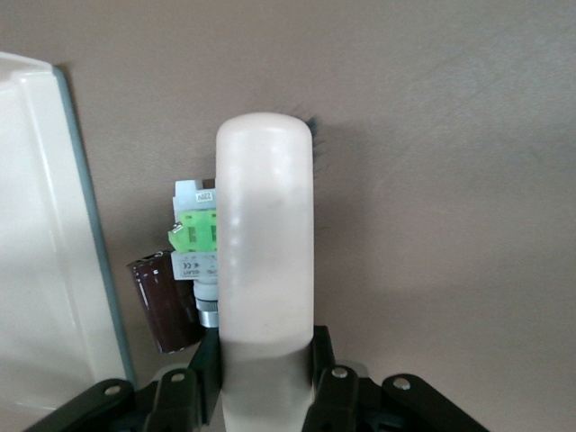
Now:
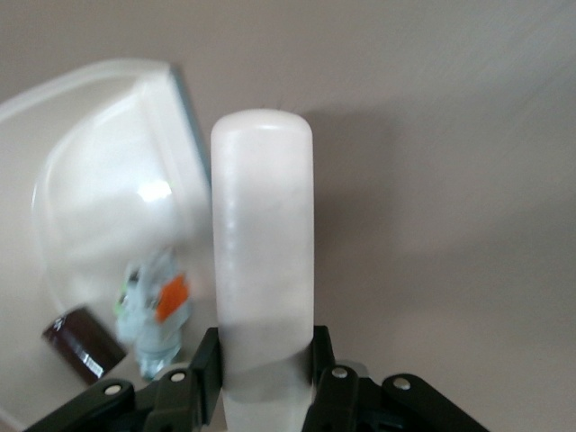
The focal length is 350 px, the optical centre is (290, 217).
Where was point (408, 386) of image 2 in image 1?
on the gripper
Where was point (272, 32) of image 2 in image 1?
[164, 47]
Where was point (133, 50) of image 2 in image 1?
[13, 43]
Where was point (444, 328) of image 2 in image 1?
hidden
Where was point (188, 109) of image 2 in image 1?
[71, 116]
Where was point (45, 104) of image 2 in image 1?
out of view
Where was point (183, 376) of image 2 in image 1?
on the gripper
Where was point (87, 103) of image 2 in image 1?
out of view
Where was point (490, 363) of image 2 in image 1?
hidden
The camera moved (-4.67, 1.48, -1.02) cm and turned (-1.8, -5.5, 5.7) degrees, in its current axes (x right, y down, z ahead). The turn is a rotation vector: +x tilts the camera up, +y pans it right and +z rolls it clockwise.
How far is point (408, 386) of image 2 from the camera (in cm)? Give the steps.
In image 1: it moves with the camera, so can't triangulate
Depth by eye ≈ 10.5 cm
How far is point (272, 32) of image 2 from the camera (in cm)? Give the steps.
In image 1: (164, 47)
Lens distortion: small
Without the rotation = (164, 47) rotated by (1.8, 5.5, -5.7) degrees = (183, 50)
Disparity in x = 183 - 272 = -89 px
Pixels from centre = 183 - 290 = -107 px
Depth = (focal length * move right - pixels from centre * move ahead) / disparity = (350 * (-4.67) - (-107) * (-1.02)) / (-89) = (-1634.5 - 109.14) / (-89) = -1743.64 / (-89) = 19.6 cm
